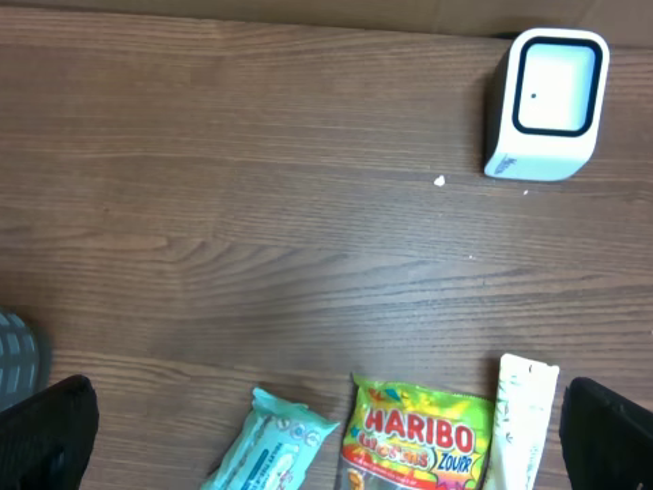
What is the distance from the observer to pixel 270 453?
0.388m

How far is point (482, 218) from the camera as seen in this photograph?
0.458 meters

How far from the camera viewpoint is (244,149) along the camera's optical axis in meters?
0.474

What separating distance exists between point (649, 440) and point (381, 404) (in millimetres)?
359

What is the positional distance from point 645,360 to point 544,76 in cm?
29.2

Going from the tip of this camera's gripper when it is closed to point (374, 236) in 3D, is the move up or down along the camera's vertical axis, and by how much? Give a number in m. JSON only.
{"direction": "up", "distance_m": 0.043}

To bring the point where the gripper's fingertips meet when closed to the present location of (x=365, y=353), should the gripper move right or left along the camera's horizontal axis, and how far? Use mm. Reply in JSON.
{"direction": "right", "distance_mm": 40}

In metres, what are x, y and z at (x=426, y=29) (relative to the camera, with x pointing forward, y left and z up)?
(0.491, -0.111, 0.240)

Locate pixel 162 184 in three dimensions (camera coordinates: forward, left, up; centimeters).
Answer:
(46.8, 17.4, 6.4)

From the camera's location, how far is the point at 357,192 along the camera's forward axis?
46.4 cm

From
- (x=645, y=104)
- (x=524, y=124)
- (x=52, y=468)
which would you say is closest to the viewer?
(x=52, y=468)

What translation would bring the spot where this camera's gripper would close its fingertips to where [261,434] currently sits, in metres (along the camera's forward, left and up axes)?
(0.296, 0.056, -0.135)

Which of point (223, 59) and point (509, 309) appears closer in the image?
point (509, 309)

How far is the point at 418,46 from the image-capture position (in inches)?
19.32

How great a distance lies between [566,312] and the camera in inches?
17.37

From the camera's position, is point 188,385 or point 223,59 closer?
point 188,385

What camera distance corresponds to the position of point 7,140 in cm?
47.8

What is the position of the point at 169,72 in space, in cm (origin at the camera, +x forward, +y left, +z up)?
(48.9, 17.5, 19.2)

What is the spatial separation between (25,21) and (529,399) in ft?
2.196

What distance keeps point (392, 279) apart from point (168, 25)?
381mm

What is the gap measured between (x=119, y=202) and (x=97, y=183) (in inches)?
1.30

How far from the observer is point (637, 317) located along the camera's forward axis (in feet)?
1.442

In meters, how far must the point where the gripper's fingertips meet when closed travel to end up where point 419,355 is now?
0.361

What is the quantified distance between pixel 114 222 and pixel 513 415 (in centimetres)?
42.9

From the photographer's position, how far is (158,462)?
0.421m

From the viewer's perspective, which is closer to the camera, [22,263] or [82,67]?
[22,263]

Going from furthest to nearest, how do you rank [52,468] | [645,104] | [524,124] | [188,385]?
[645,104] > [188,385] > [524,124] > [52,468]
